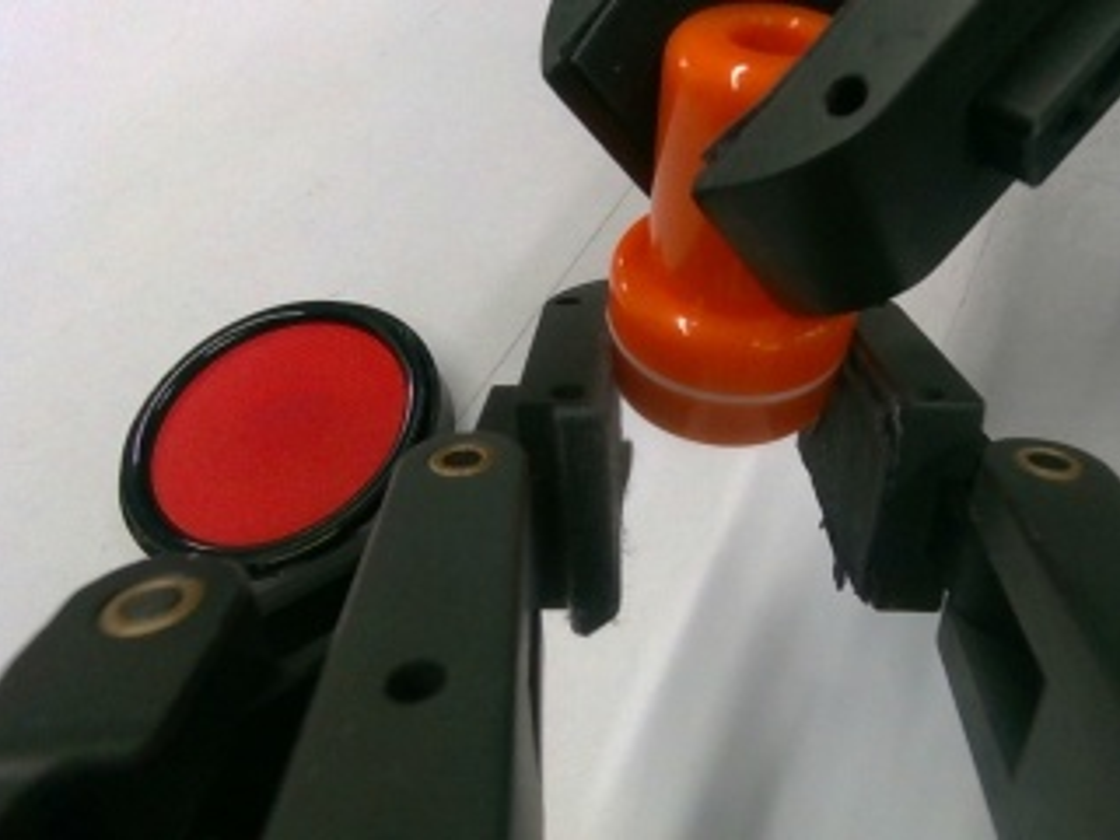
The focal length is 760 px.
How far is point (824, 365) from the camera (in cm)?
8.0
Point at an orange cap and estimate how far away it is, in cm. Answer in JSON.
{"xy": [726, 362], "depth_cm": 8.0}
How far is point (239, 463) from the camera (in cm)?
15.7
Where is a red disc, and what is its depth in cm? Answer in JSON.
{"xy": [278, 439], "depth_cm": 16.0}
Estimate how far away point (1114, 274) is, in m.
0.179
